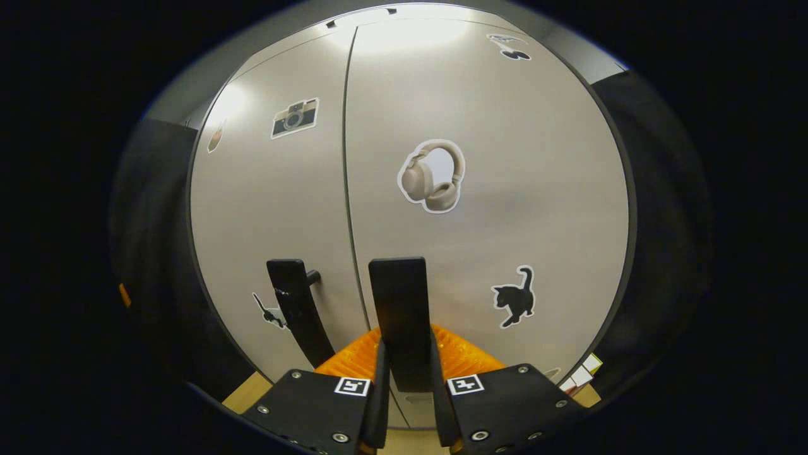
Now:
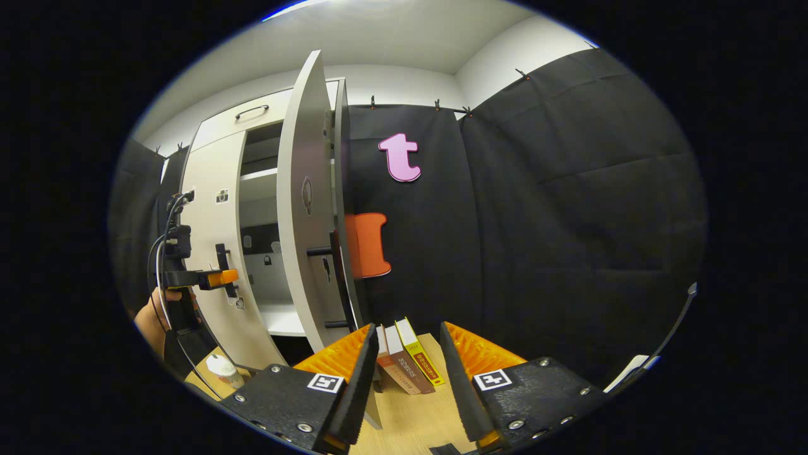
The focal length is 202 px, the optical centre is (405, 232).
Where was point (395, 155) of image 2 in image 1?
hidden
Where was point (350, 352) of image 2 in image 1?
on the gripper
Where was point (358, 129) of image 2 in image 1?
hidden
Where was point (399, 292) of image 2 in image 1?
hidden
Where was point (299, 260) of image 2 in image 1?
moved
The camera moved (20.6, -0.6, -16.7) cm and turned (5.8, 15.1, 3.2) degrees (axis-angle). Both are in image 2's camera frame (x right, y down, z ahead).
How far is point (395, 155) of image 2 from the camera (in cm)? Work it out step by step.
Match in image 1: hidden, so can't triangulate
Estimated depth ~ 85.1 cm
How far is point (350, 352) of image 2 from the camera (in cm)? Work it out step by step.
Match in image 1: it moves with the camera, so can't triangulate
Estimated depth ~ 10.1 cm
